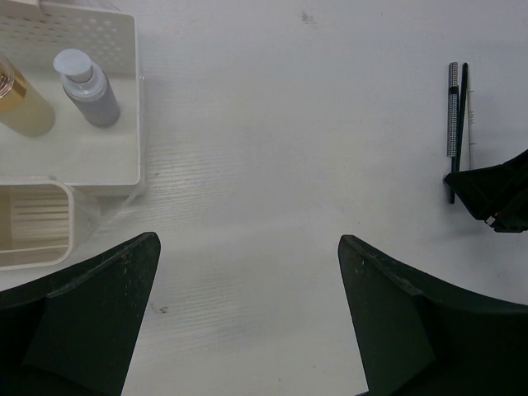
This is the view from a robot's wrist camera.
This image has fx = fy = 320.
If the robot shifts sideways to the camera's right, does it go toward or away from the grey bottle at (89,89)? Away from.
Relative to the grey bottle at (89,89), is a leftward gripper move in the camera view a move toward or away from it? Toward.
